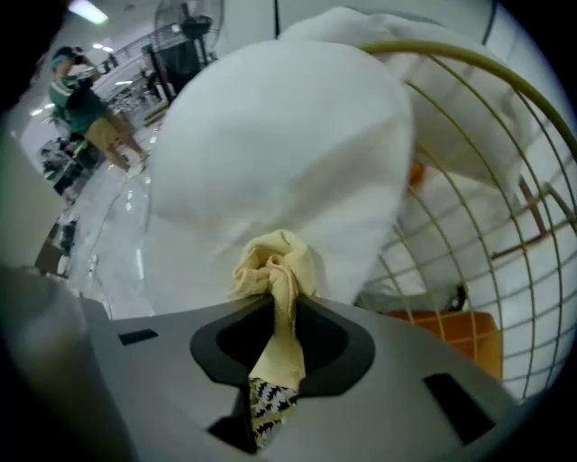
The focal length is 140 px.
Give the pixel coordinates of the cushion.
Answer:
(289, 135)

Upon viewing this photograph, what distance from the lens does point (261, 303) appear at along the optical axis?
8.4cm

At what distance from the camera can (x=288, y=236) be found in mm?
106

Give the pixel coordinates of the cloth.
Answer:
(276, 263)

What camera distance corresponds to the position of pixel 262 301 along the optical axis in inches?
3.43
